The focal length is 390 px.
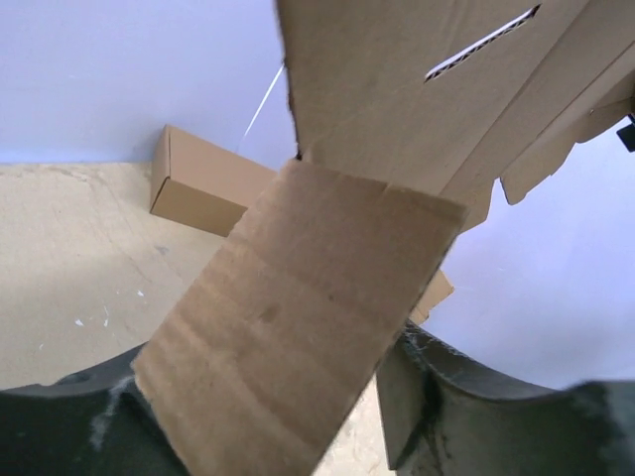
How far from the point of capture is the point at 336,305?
2.43 inches

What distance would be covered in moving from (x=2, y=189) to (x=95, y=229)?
3.78 inches

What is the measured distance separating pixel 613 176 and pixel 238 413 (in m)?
0.741

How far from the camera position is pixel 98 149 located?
0.555 meters

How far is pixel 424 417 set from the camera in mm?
75

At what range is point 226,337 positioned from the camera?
6.8cm

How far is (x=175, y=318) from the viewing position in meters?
0.075

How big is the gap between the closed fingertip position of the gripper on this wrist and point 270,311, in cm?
8.3

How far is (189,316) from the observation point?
0.073 metres

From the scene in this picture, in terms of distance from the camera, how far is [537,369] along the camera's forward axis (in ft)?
2.334

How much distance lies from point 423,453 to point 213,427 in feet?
0.135

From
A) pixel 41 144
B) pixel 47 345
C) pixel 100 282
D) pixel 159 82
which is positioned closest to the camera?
pixel 47 345

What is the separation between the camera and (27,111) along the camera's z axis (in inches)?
17.39

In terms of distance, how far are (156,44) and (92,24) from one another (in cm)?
9.4

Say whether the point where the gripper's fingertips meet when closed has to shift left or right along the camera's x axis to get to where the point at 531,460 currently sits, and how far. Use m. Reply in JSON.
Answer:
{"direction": "right", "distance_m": 0.032}

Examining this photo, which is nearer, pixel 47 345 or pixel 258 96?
pixel 47 345

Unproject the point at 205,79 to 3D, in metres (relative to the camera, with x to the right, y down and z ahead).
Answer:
(-0.197, -0.272, 0.646)

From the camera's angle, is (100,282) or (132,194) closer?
(100,282)

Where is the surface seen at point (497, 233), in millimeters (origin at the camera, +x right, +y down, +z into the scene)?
(317, -14, 697)

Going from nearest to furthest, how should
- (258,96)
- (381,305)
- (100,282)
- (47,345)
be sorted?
(381,305)
(47,345)
(100,282)
(258,96)

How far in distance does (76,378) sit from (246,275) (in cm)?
4.0

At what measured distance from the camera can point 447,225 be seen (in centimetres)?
6.1

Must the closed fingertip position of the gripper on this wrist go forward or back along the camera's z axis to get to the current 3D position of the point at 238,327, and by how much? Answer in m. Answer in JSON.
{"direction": "back", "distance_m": 0.081}

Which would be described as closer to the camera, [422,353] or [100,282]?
[422,353]

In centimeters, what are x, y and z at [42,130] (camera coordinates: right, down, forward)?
(-34.6, -13.7, 47.0)

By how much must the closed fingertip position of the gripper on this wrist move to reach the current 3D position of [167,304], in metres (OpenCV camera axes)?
(-0.159, 0.044, 0.266)

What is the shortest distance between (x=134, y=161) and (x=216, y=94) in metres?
0.194
